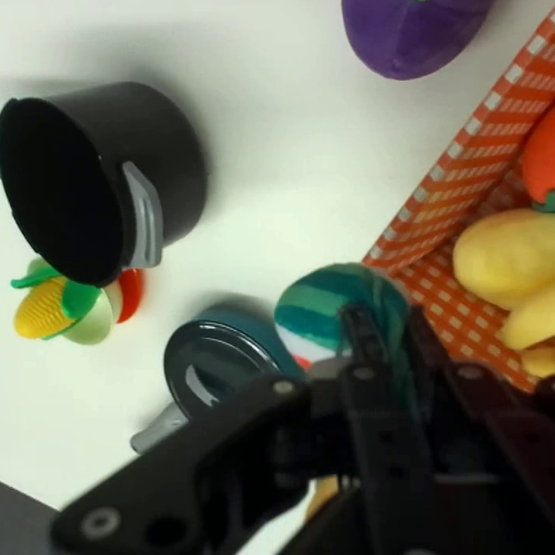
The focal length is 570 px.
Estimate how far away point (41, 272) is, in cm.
41.6
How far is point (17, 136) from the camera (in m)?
0.344
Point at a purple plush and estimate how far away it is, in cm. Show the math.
Position in the image: (410, 29)
Edge pixels: (347, 36), (473, 36)
Size in pixels = 473 - 347 = 126 px
Physical size ~ 5.4 cm
Distance from the camera = focal length * physical size / size in pixels = 570 * 5.4 / 126 = 24.4 cm
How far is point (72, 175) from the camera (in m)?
0.366
